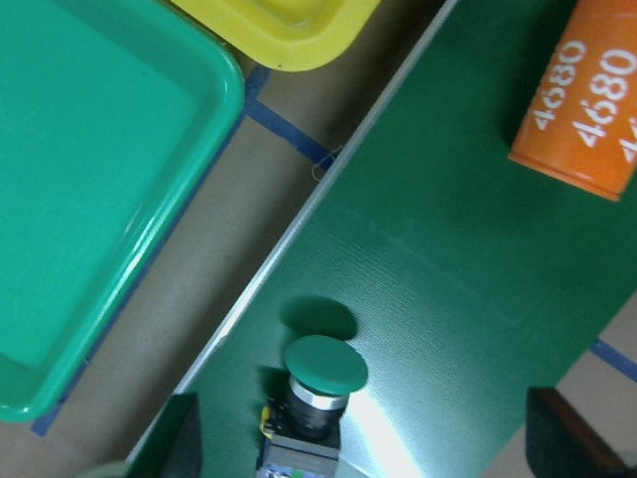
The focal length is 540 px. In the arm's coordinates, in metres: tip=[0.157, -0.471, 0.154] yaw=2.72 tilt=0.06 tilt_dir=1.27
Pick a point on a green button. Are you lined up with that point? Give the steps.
Green button: pixel (321, 361)
Spot straight below the gripper: (343, 297)
Offset right in the picture ≈ -0.011 m
Offset up in the picture ≈ -0.029 m
Picture right, in the arm's axes = (cos(yaw), sin(yaw)) = (cos(2.72), sin(2.72)) = (-0.912, 0.409)
Picture up, in the arm's axes = (-sin(yaw), cos(yaw)) = (-0.409, -0.912)
Move = offset right × picture right + offset up × picture up = -0.011 × (-0.912, 0.409) + (-0.029) × (-0.409, -0.912) = (0.022, 0.022) m
New position = tip + move = (0.157, -0.471) + (0.022, 0.022) = (0.179, -0.449) m
Distance to move = √(0.022² + 0.022²) = 0.031 m
Lined up (within 0.02 m)? 0.031 ≥ 0.02, so no
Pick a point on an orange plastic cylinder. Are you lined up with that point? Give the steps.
Orange plastic cylinder: pixel (611, 81)
Spot straight below the gripper: (343, 297)
Offset right in the picture ≈ 0.098 m
Offset up in the picture ≈ 0.095 m
Picture right, in the arm's axes = (cos(yaw), sin(yaw)) = (cos(2.72), sin(2.72)) = (-0.912, 0.409)
Picture up, in the arm's axes = (-sin(yaw), cos(yaw)) = (-0.409, -0.912)
Move = offset right × picture right + offset up × picture up = 0.098 × (-0.912, 0.409) + 0.095 × (-0.409, -0.912) = (-0.128, -0.047) m
New position = tip + move = (0.157, -0.471) + (-0.128, -0.047) = (0.029, -0.518) m
Distance to move = √((-0.128)² + (-0.047)²) = 0.136 m
Lined up (within 0.02 m)? 0.136 ≥ 0.02, so no
